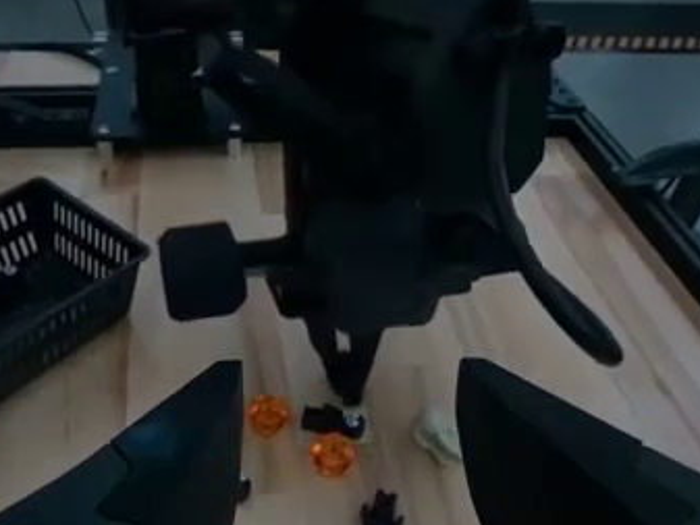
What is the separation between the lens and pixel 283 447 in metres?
0.365

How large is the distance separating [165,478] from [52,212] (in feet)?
1.352

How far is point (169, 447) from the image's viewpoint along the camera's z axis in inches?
2.86

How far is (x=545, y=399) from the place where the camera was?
92 mm

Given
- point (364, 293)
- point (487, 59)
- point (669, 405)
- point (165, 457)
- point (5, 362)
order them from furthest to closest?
1. point (669, 405)
2. point (5, 362)
3. point (364, 293)
4. point (487, 59)
5. point (165, 457)

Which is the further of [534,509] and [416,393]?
[416,393]

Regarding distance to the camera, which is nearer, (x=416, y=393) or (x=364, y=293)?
(x=364, y=293)

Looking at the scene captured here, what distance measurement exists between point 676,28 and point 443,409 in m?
3.253

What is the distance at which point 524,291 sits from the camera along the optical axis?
48.7 cm

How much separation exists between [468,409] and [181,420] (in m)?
0.044

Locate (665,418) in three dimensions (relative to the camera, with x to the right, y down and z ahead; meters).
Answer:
(0.185, 0.092, 0.417)

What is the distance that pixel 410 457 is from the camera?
1.220 ft

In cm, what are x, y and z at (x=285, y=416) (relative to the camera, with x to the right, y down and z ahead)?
(-3.7, 8.6, 37.9)

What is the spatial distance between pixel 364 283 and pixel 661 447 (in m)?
0.231

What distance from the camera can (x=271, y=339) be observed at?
42.3cm

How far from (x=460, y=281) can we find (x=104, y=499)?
0.770ft

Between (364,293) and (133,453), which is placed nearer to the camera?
(133,453)

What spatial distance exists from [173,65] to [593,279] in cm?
36.1

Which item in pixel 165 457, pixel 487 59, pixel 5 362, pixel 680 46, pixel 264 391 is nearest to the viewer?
pixel 165 457

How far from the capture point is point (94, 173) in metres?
0.532

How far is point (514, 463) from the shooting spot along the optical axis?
0.285ft

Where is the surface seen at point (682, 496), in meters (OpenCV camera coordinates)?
(0.031, 0.022, 0.067)

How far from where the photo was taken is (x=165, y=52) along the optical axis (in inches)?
20.94
